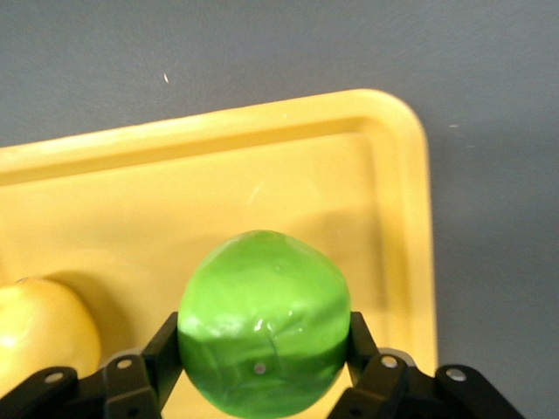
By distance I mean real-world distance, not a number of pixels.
how far away is the point at <104, 22> from the point at <384, 367> Answer: 0.230 m
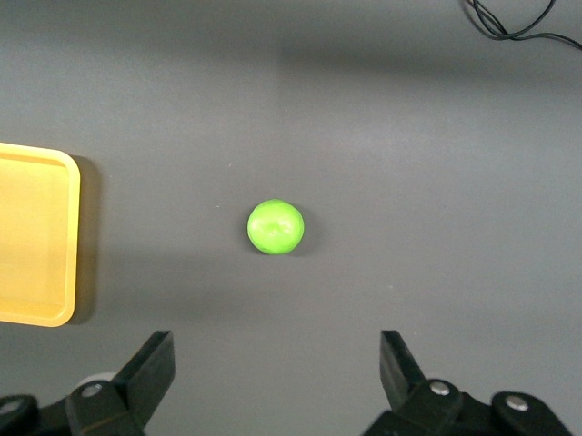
how far away is the point at <509, 282> from the point at <215, 324> Answer: 0.462 m
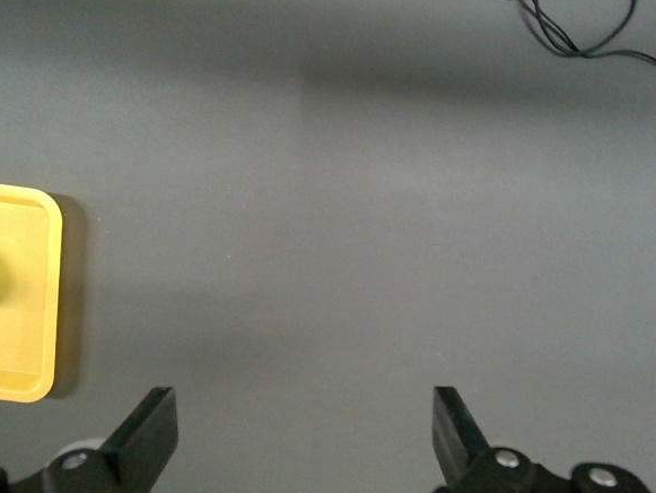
how far away is the point at <461, 338> from the point at <344, 351> Answer: 0.148 m
